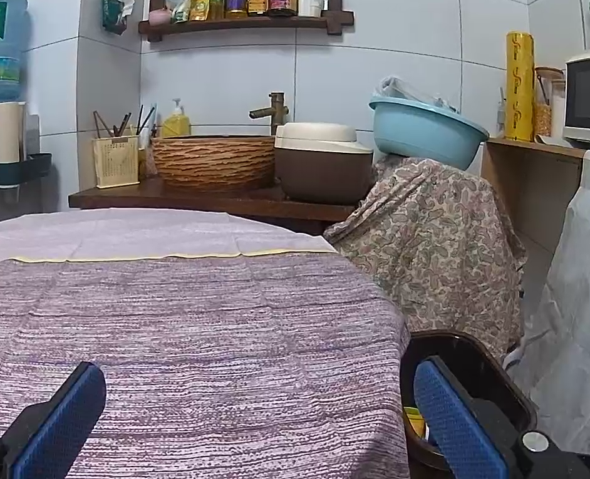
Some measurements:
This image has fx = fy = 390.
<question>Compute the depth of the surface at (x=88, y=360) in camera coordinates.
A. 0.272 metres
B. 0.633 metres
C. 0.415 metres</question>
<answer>A. 0.272 metres</answer>
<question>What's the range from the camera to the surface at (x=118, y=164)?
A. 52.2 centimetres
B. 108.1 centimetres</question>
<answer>B. 108.1 centimetres</answer>
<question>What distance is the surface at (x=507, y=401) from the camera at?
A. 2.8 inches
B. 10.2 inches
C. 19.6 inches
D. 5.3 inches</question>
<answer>C. 19.6 inches</answer>
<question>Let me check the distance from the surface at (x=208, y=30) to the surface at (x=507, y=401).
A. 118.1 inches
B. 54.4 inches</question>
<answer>B. 54.4 inches</answer>
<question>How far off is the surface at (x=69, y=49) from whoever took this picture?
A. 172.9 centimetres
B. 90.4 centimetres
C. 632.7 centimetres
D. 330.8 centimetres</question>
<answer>B. 90.4 centimetres</answer>
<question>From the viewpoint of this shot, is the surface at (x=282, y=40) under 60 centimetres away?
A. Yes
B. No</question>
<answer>B. No</answer>
